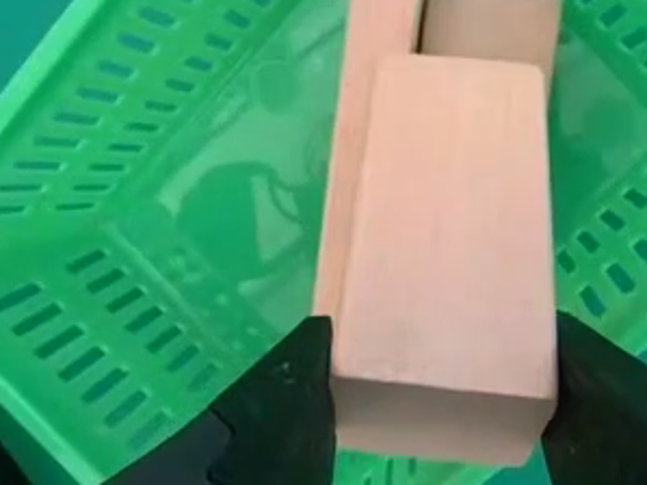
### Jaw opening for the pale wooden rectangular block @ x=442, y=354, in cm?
The pale wooden rectangular block @ x=442, y=354: about 2.9 cm.

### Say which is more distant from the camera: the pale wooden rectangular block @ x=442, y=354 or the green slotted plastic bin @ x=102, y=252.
Probably the green slotted plastic bin.

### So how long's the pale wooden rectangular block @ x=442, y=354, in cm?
Roughly 6.7 cm.

